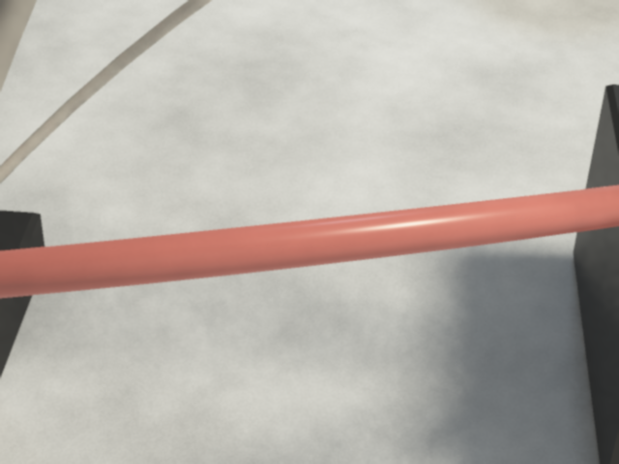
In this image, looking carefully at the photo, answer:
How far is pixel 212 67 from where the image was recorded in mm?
594

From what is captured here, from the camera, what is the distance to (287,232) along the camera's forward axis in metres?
0.286

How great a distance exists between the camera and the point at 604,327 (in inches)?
16.26

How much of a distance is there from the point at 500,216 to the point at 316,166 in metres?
0.235

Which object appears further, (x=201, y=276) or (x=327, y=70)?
(x=327, y=70)

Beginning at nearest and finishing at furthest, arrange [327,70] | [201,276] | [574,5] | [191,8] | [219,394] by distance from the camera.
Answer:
[201,276], [191,8], [219,394], [327,70], [574,5]

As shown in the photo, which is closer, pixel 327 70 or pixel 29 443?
pixel 29 443

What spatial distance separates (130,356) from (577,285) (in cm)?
16.6

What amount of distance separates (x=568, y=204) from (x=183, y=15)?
0.147 m

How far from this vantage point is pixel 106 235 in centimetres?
49.4

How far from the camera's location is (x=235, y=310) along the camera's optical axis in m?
0.462

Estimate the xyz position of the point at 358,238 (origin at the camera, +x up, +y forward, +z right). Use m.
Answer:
(-0.001, 0.289, 0.011)

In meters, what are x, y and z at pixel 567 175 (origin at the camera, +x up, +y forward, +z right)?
(0.024, 0.533, 0.107)

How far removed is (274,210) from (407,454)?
5.34 inches

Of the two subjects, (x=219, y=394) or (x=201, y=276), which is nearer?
(x=201, y=276)

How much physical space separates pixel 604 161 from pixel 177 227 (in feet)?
0.546

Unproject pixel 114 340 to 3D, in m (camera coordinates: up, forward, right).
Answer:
(-0.038, 0.448, -0.068)

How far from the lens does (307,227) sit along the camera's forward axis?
28.7 centimetres

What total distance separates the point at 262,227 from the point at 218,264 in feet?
0.043

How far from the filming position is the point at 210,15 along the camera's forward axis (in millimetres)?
633

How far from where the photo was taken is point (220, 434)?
41.5 cm

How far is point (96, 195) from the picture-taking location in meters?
0.514

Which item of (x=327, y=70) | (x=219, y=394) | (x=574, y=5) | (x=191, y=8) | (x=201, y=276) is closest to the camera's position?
(x=201, y=276)
